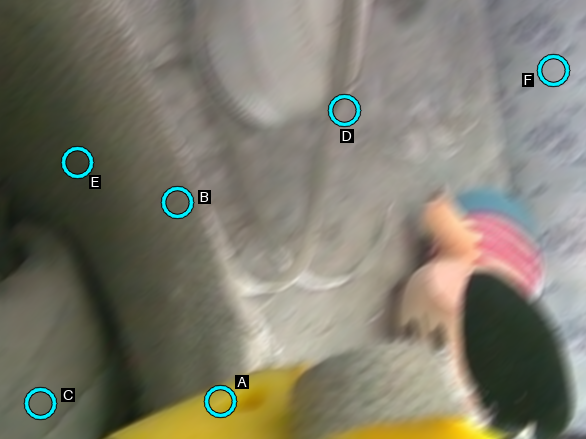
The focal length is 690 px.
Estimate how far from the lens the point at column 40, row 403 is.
0.113 m
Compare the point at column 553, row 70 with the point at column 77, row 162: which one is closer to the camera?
the point at column 77, row 162
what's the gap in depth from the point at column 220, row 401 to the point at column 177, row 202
0.028 m
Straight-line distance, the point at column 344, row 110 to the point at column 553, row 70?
0.413 m
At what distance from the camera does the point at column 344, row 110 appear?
0.378 m
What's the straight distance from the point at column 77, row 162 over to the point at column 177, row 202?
0.018 m
